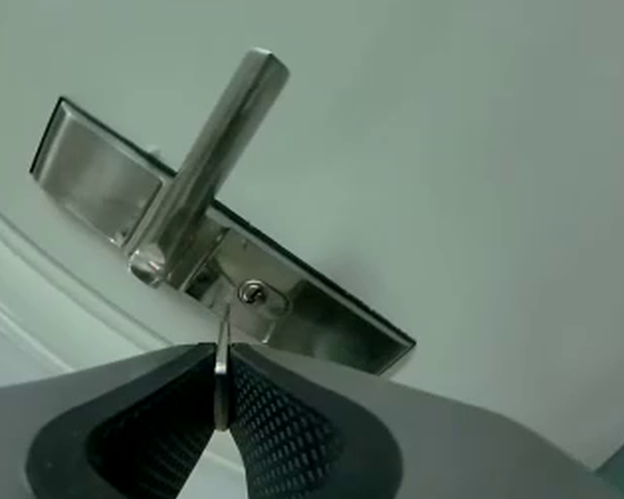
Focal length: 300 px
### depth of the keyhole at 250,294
8.0 in

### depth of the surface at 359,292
8.7 in

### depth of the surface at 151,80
5.8 in

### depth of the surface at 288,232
7.8 in

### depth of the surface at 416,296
9.0 in

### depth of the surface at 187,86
6.0 in

